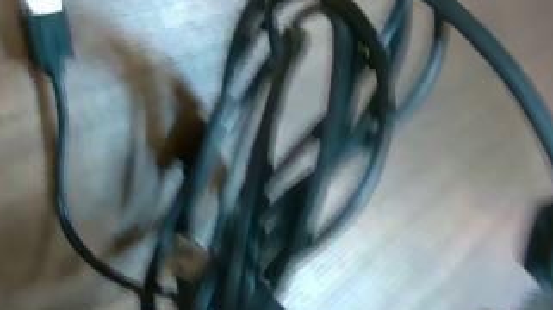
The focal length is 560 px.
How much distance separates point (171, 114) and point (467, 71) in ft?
0.94

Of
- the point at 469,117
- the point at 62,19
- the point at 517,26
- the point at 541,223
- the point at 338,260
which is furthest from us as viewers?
the point at 517,26

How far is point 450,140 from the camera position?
420mm

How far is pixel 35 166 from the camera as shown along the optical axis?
168mm

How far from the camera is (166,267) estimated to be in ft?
0.66

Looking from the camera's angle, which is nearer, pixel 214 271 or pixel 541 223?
pixel 541 223

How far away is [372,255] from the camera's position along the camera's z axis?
0.35 metres

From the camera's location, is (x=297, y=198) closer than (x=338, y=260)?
Yes

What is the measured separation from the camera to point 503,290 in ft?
1.89

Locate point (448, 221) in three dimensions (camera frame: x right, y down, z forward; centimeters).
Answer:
(13.0, 5.2, 44.0)

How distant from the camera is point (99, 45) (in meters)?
0.18

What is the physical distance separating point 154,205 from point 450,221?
295mm

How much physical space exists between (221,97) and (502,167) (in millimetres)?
375

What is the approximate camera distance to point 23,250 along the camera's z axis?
0.17 metres

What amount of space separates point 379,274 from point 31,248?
243mm

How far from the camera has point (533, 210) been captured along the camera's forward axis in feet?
2.02

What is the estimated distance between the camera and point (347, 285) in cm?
32.7

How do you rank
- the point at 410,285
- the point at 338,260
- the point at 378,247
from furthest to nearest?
the point at 410,285 > the point at 378,247 > the point at 338,260

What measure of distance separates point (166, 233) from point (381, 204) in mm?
178

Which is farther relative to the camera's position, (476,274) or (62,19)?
(476,274)

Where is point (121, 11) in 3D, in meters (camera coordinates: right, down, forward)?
(-0.052, -0.048, 0.188)

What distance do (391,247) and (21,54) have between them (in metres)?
0.27

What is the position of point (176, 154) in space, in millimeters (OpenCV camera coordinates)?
(-39, 0, 213)
